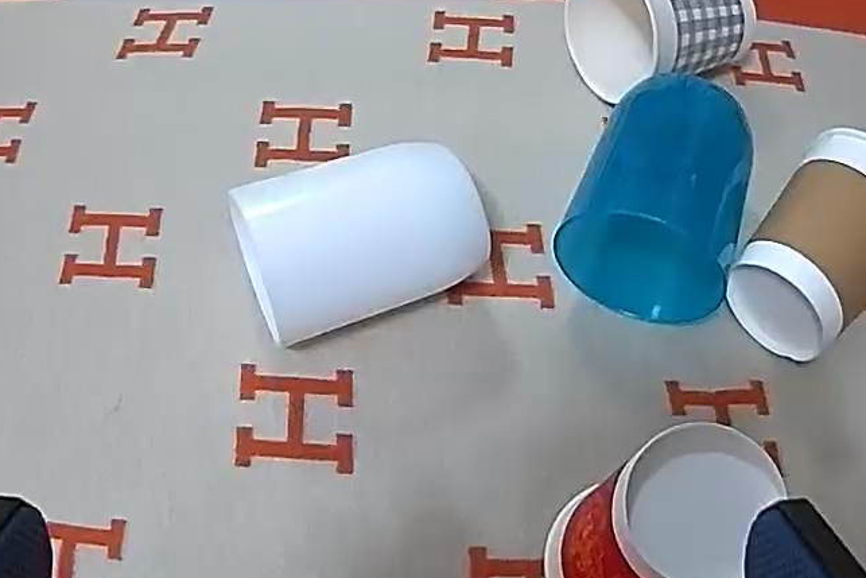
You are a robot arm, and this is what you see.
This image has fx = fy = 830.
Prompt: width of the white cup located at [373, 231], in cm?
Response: 6.2

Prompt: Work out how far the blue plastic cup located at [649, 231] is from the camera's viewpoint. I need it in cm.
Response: 30.5

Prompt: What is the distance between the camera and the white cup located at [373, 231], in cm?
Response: 31.0

